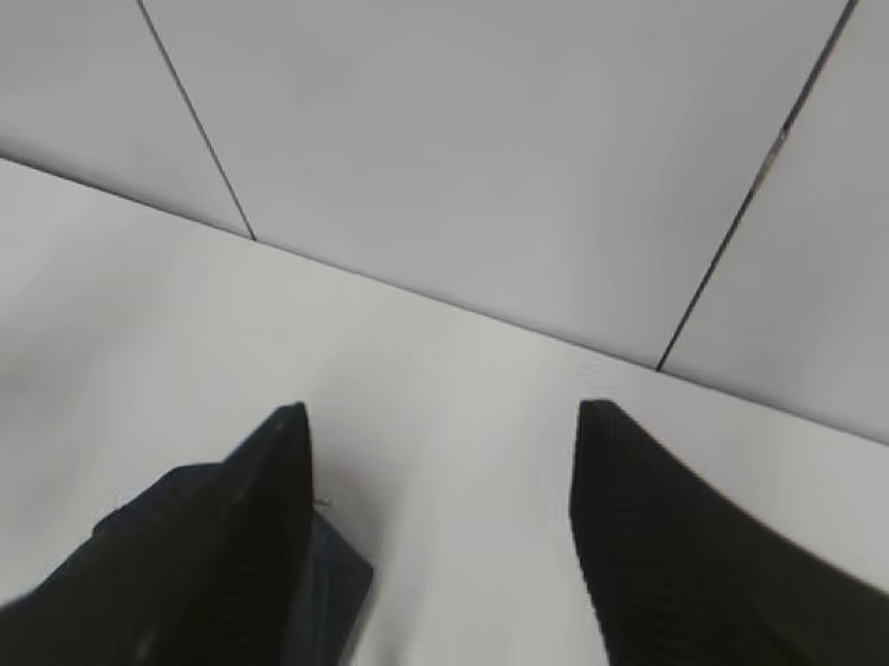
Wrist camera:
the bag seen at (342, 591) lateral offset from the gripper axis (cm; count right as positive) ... -7
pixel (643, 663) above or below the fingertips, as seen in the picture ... below
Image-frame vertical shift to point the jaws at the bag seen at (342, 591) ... down
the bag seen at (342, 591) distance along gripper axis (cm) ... 26
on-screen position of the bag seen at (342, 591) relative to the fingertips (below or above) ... below
